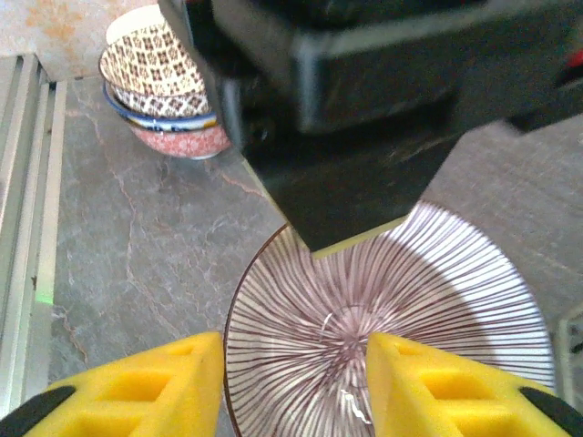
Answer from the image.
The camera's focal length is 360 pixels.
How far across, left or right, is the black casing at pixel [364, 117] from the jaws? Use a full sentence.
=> The side-to-side move that centers the gripper on the black casing at pixel [364, 117] is 0.008 meters to the right.
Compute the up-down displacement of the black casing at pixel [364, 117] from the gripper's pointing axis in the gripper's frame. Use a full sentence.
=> Looking through the wrist camera, the vertical separation between the gripper's forward line and the black casing at pixel [364, 117] is 0.064 meters up.
